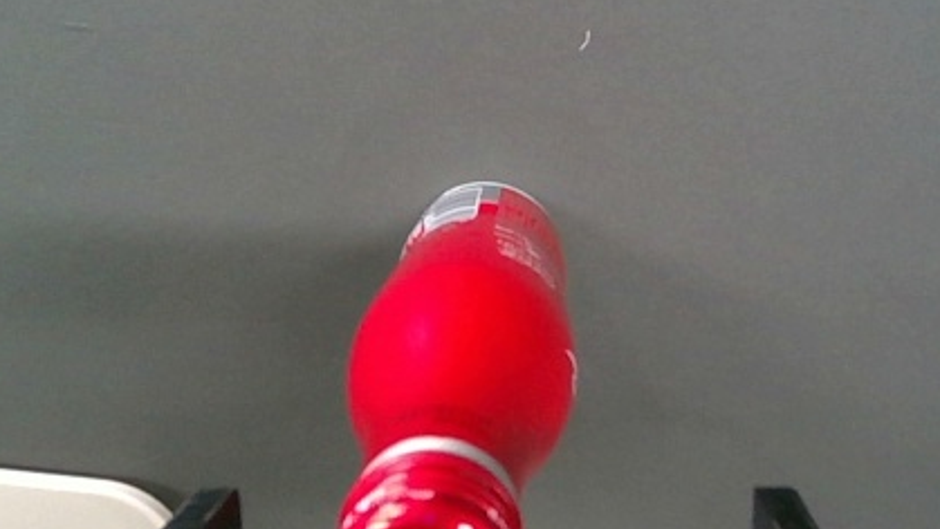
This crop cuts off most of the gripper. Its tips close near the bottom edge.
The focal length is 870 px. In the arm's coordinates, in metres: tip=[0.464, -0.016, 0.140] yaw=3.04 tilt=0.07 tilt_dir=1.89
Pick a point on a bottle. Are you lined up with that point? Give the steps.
Bottle: at (458, 355)
Going straight down, the gripper lands at: (488, 503)
Offset right in the picture ≈ -0.005 m
Offset up in the picture ≈ 0.023 m
Picture right, in the arm's axes = (cos(yaw), sin(yaw)) = (cos(3.04), sin(3.04)) = (-0.995, 0.101)
Picture up, in the arm's axes = (-sin(yaw), cos(yaw)) = (-0.101, -0.995)
Move = offset right × picture right + offset up × picture up = -0.005 × (-0.995, 0.101) + 0.023 × (-0.101, -0.995) = (0.003, -0.023) m
Target = tip + move = (0.464, -0.016) + (0.003, -0.023) = (0.467, -0.039) m
Length of the move = √(0.003² + (-0.023)²) = 0.023 m
Lined up (within 0.02 m)? 0.023 ≥ 0.02, so no
